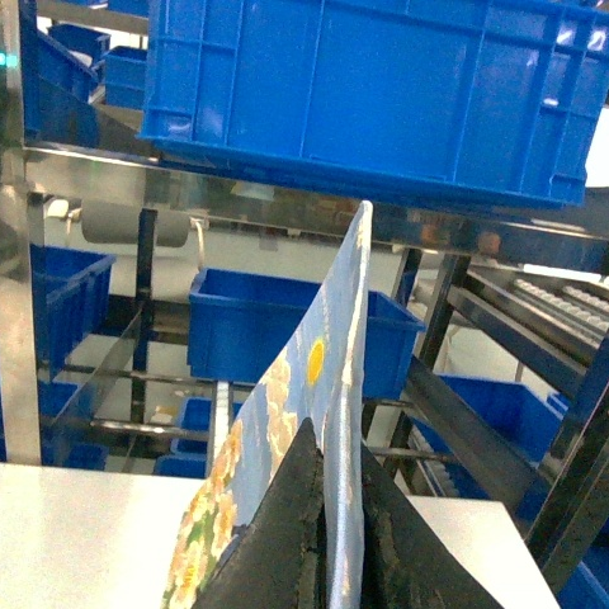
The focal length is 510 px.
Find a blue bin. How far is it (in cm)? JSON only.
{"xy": [464, 100], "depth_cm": 43.3}
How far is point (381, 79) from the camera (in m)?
0.424
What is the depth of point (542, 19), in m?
0.417
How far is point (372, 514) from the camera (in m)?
0.073
